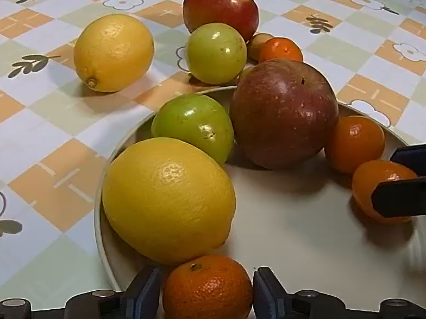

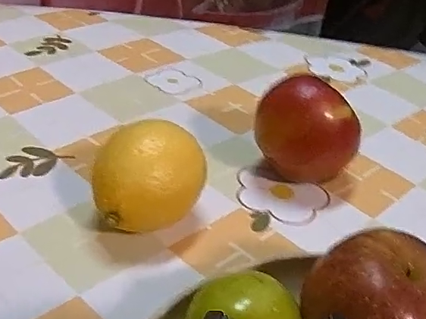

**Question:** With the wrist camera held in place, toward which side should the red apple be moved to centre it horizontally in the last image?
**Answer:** Left

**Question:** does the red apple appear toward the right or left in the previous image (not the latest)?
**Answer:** Right

